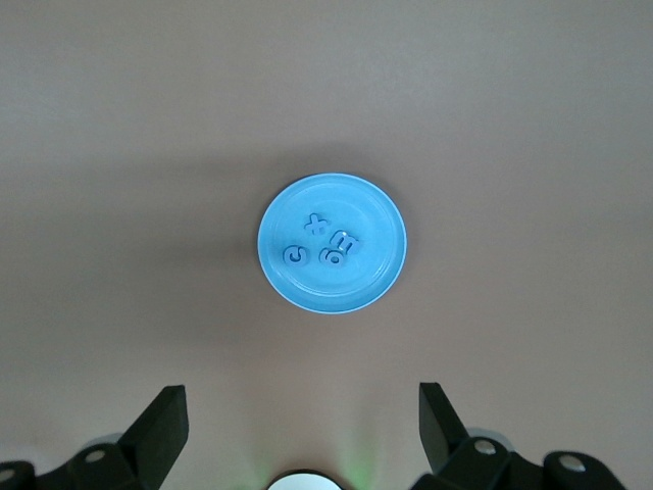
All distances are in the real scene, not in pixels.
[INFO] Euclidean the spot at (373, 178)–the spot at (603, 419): 559 millimetres
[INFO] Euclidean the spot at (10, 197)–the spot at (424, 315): 595 millimetres
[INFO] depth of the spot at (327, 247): 544 millimetres
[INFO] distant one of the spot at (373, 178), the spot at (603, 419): the spot at (603, 419)
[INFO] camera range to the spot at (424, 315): 584 millimetres
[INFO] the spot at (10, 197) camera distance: 523 millimetres
